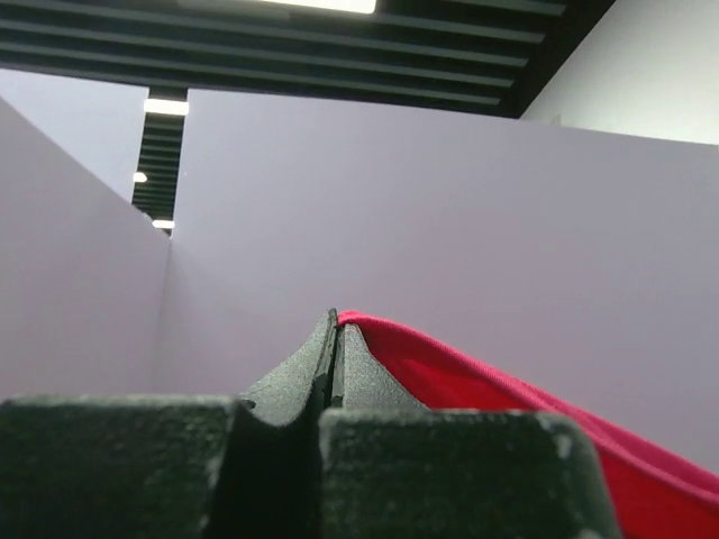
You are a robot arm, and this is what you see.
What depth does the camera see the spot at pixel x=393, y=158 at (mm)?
Roughly 810mm from the viewpoint.
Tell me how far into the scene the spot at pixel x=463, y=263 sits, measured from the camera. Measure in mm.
It's about 793mm away.
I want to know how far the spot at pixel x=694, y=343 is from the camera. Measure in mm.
About 816mm from the camera.
